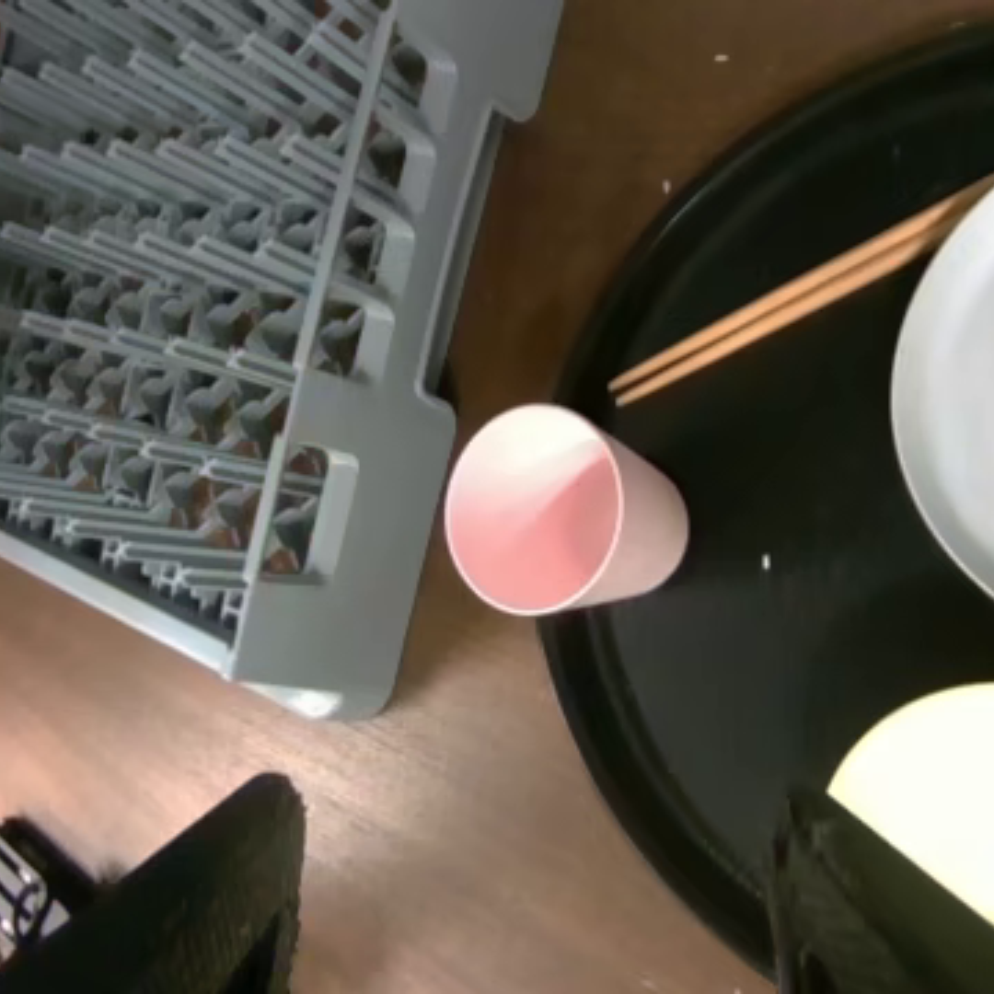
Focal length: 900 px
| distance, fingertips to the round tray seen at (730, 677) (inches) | 11.4 |
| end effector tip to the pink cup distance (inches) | 10.9 |
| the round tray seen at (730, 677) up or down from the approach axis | down |
